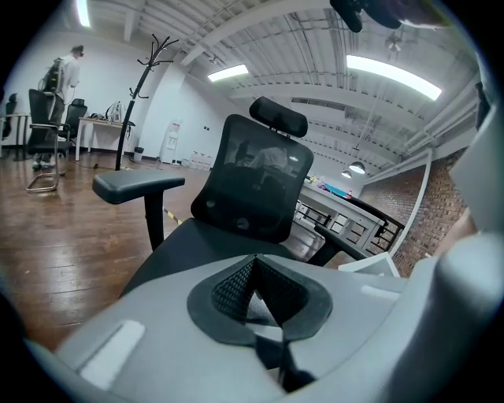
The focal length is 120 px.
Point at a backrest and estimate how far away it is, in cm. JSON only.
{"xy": [249, 195], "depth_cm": 52.8}
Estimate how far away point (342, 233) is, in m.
0.926
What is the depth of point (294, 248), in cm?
140.2
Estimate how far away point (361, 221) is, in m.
0.490
